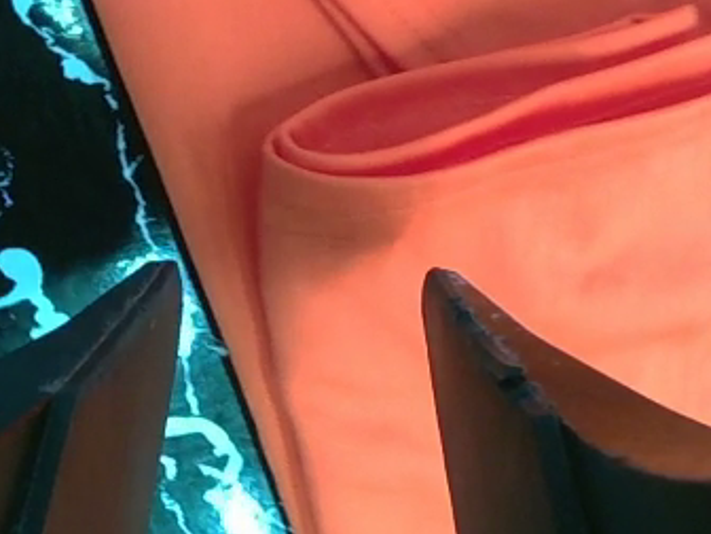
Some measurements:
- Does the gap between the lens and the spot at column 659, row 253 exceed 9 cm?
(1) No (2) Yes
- (2)
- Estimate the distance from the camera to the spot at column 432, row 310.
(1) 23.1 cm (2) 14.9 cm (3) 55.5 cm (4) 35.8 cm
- (2)
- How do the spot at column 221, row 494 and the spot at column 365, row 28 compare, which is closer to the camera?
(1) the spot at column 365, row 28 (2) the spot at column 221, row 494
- (1)
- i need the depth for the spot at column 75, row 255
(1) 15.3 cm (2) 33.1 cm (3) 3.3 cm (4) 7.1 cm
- (1)
